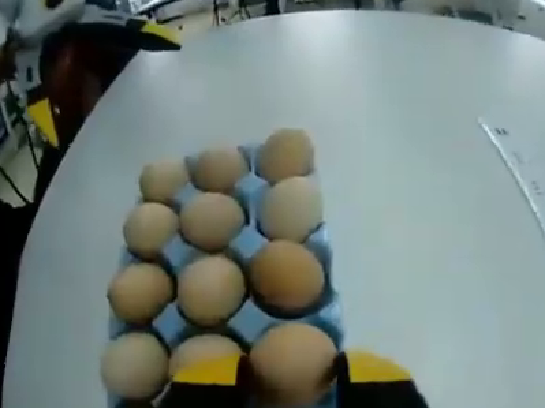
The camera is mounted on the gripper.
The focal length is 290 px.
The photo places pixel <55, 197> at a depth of 31.0 centimetres.
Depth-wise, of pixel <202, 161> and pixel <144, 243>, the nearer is pixel <144, 243>.
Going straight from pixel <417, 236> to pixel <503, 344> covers 10.7 centimetres.
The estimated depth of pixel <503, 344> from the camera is 13.0 centimetres.
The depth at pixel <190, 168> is 22.3 centimetres.
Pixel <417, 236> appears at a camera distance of 19.5 centimetres.
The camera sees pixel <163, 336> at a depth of 14.0 centimetres.
